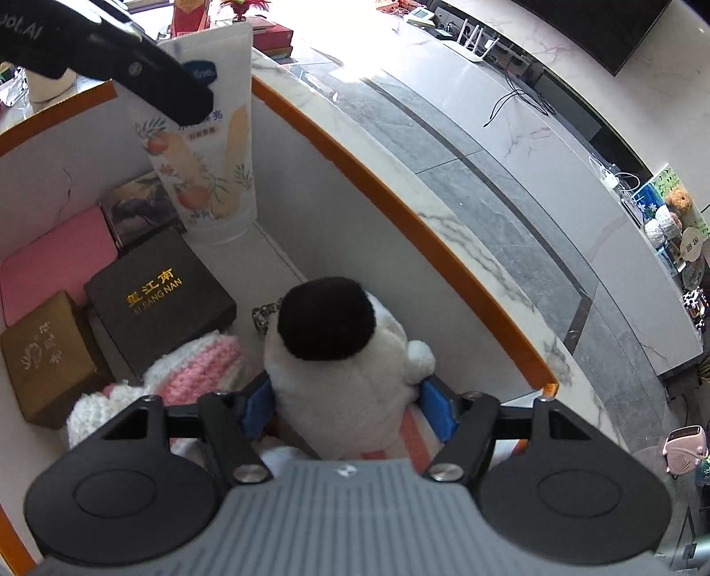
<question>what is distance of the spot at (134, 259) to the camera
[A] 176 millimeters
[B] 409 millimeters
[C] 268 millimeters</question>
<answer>[A]</answer>
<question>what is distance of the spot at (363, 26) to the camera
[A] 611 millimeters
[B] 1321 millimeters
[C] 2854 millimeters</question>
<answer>[B]</answer>
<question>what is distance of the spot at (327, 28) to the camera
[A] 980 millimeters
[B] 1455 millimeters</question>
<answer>[B]</answer>
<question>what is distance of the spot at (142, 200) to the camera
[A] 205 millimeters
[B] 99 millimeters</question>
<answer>[A]</answer>
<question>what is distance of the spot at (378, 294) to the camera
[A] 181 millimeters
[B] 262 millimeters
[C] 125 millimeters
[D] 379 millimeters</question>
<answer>[A]</answer>
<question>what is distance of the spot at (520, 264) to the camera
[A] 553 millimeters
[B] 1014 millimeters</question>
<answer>[B]</answer>
